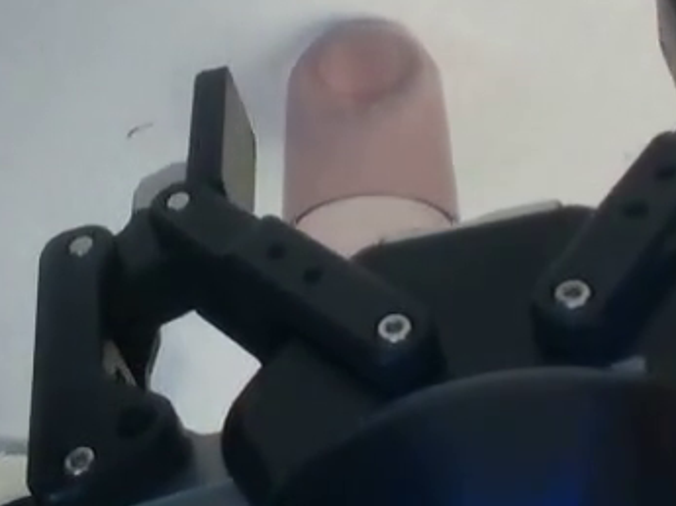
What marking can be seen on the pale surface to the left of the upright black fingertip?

A small, thin dark curved mark

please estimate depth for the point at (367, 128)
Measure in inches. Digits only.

17.4

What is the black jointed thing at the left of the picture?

A robot gripper finger

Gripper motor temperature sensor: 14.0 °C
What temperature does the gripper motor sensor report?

The gripper motor sensor reports 14.0 °C.

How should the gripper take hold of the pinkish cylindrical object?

Gently, by its sides

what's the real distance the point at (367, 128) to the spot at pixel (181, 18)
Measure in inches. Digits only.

3.8

